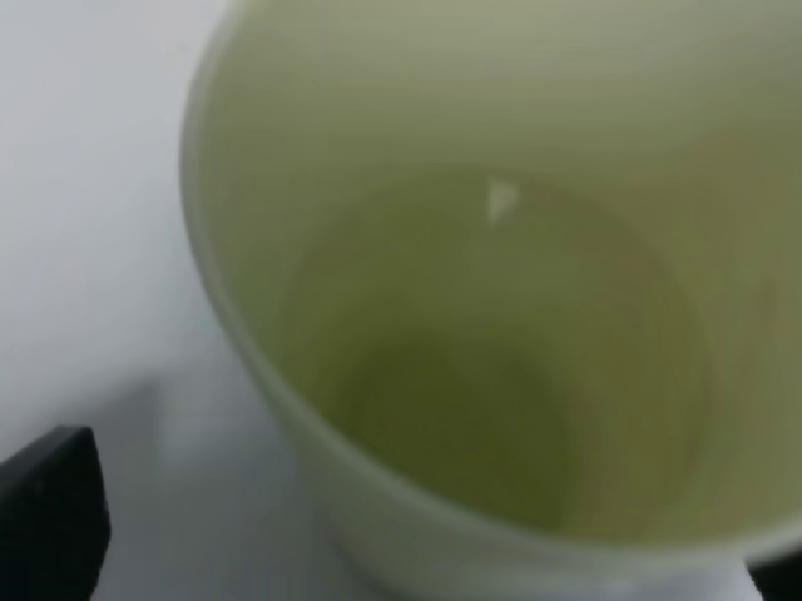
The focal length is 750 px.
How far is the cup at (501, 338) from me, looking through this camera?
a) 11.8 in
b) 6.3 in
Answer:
b)
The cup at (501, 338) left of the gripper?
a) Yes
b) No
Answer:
b)
